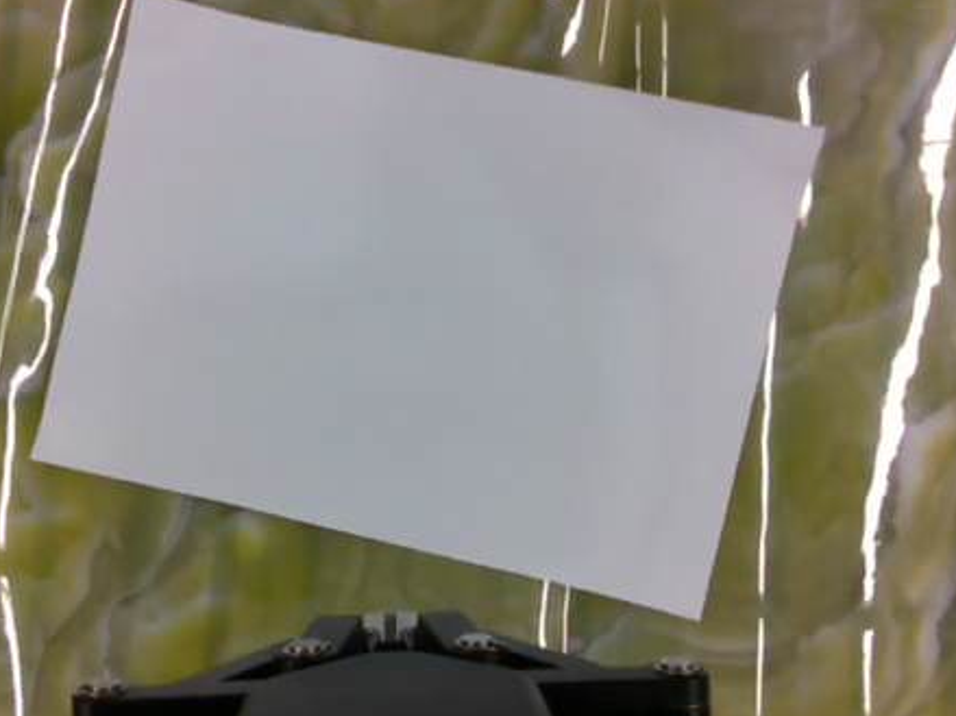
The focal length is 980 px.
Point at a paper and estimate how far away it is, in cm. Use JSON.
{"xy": [436, 255], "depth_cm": 43.2}
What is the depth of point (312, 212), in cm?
43.6
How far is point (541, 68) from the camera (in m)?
0.432
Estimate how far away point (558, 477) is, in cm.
42.8
